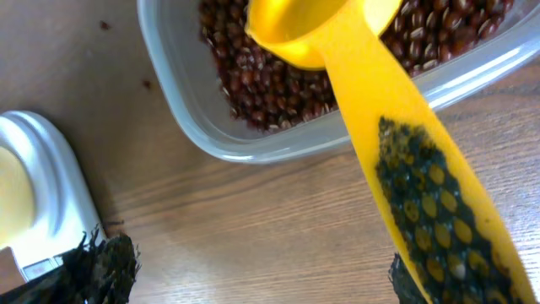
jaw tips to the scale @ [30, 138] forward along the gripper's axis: 167 mm.
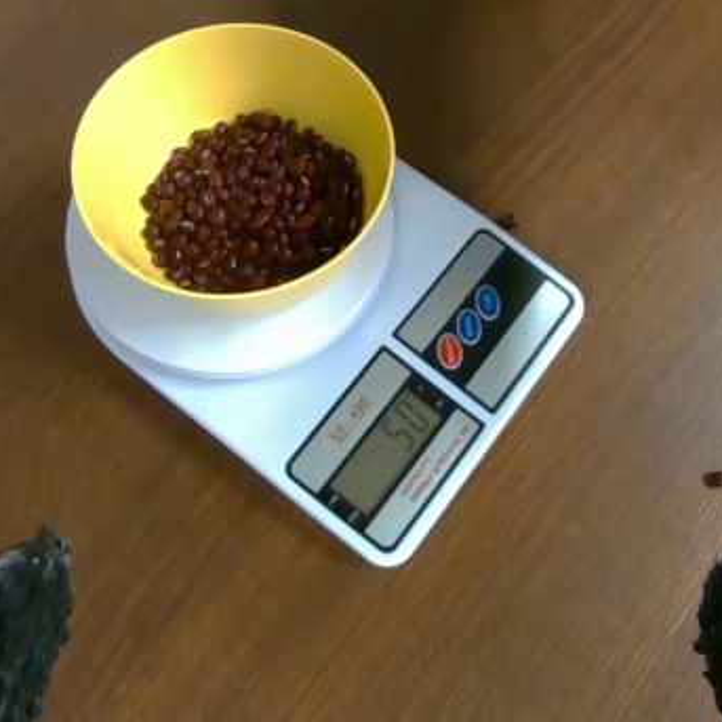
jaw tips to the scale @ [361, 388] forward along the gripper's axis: 182 mm.
